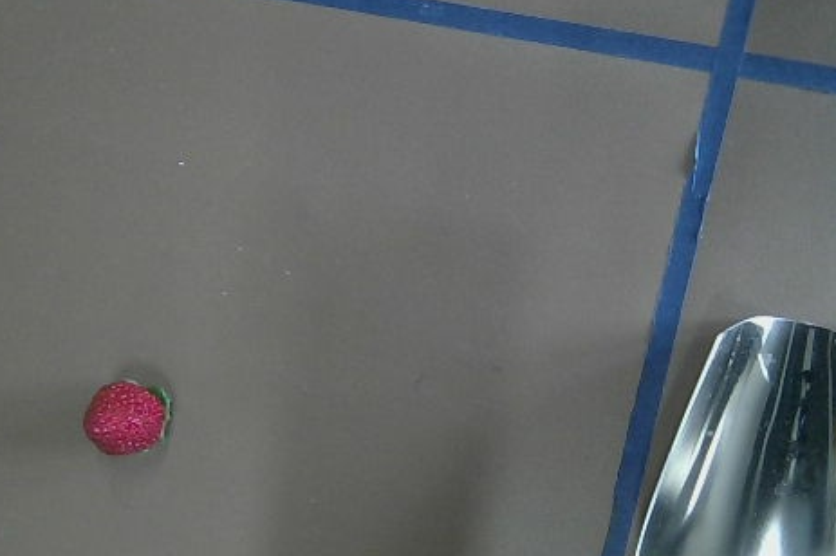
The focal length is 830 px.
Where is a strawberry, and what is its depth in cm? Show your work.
Location: (125, 417)
Endpoints: (88, 409), (164, 430)
Size in the image = √((164 − 88)² + (430 − 409)²) = 79 px
Physical size ≈ 3.1 cm
Depth = focal length × physical size / size in the image = 830 × 3.1 / 79 = 32.6 cm
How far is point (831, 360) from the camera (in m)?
0.315
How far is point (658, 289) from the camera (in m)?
0.332
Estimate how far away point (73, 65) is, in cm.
36.5
